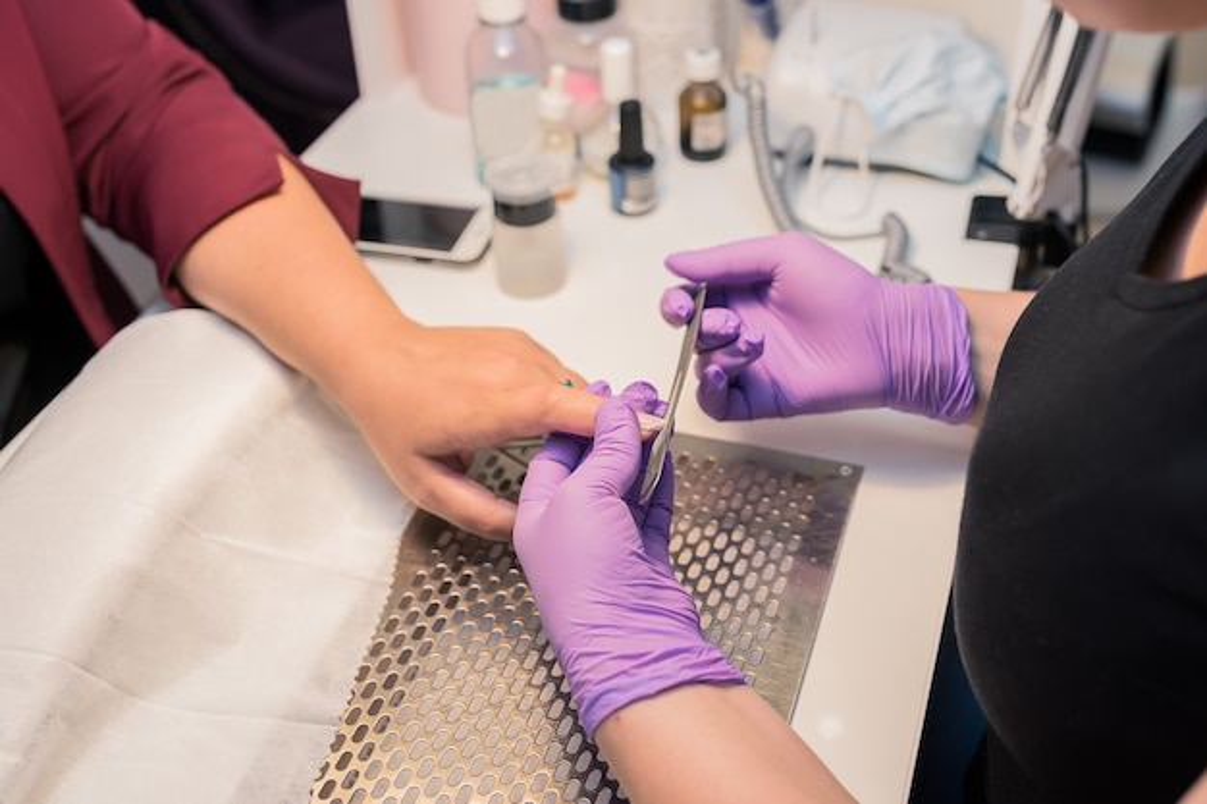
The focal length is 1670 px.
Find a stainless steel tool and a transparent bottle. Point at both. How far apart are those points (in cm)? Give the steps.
Stainless steel tool: pixel (673, 400), depth ≈ 88.4 cm
Transparent bottle: pixel (525, 226), depth ≈ 103.8 cm
Offset in the image plane ≈ 13.8 cm
Depth offset = 103.8 - 88.4 = 15.4 cm
Total distance = sqrt(offset in the image plane^2 + depth offset^2) = sqrt(13.8^2 + 15.4^2) = 20.7 cm
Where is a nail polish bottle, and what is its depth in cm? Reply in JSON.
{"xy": [631, 166], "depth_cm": 111.0}
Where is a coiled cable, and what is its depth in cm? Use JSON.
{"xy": [787, 180], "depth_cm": 115.1}
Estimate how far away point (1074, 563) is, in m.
0.717
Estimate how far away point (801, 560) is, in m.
0.882
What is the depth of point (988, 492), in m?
0.752
